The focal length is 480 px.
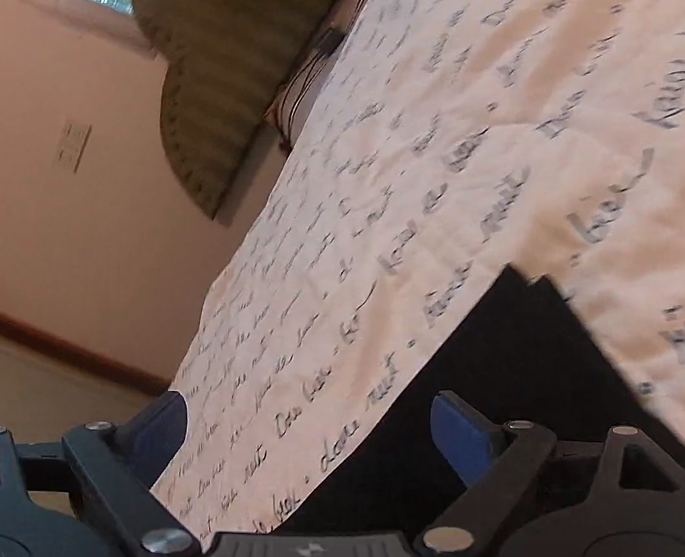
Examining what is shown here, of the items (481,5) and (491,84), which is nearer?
(491,84)

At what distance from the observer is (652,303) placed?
0.503ft

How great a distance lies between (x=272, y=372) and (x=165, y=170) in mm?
1204

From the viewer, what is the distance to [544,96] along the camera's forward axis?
9.72 inches

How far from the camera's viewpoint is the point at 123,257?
155.4 centimetres

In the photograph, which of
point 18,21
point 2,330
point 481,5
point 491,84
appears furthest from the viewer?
point 2,330

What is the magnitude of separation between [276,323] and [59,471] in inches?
16.27

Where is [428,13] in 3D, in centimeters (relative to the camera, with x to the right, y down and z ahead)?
(9.2, -27.4, 44.3)

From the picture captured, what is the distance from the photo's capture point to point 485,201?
0.869 feet

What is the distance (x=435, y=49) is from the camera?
0.394 meters

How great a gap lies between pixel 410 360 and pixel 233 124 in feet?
4.227

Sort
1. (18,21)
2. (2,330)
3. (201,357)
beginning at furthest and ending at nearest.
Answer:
(2,330) → (18,21) → (201,357)

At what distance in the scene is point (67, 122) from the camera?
4.307 ft

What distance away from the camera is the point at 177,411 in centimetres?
11.6

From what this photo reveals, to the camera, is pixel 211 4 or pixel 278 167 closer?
pixel 211 4

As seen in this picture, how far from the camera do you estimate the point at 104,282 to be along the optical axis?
1.580 m

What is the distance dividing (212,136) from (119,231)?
0.466 metres

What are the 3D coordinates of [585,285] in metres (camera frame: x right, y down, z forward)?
(0.103, 0.002, 0.186)

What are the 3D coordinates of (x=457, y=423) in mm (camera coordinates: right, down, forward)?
(29, 35, 113)

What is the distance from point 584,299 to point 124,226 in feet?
5.166

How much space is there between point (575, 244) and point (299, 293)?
0.307 meters

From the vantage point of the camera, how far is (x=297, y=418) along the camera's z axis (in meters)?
0.366

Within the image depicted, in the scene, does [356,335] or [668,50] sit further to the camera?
[356,335]
